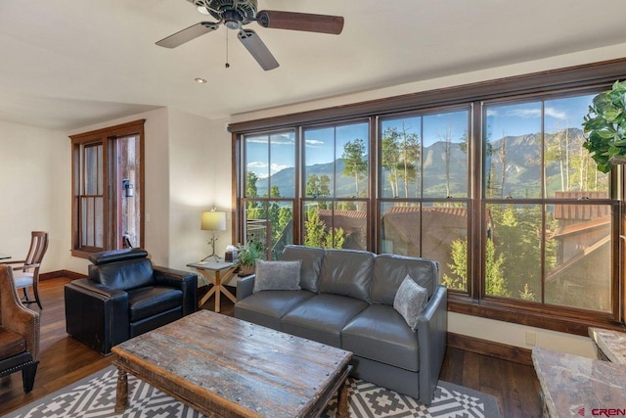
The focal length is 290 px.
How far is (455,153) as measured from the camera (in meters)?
3.11

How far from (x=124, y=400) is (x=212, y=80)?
2961 millimetres

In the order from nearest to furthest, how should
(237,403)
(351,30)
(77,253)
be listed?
(237,403) → (351,30) → (77,253)

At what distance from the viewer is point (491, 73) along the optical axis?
283cm

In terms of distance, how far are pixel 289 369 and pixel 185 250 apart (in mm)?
3183

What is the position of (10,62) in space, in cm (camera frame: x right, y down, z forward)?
(-283, -137, 273)

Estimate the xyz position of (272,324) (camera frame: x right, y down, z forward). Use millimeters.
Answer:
(-370, 1053, 2664)

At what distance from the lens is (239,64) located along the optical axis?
2756 mm

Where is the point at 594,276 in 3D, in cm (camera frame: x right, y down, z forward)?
(249, 60, 258)

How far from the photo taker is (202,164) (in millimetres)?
4602

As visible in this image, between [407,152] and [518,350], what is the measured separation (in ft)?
7.31

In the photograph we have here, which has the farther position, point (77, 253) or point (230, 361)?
point (77, 253)

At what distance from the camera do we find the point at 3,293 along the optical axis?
2369 mm

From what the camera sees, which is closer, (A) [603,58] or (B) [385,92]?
(A) [603,58]

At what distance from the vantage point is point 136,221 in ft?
15.9

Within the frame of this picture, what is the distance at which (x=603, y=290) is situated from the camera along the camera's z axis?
8.36 feet

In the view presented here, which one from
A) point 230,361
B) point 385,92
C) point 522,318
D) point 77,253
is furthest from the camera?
point 77,253

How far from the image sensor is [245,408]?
4.63 ft

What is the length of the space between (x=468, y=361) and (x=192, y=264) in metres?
3.36

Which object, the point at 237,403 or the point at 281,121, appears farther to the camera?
the point at 281,121

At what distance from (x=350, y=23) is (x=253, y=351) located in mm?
2367

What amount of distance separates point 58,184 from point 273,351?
596 cm

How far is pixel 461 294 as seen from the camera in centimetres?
307
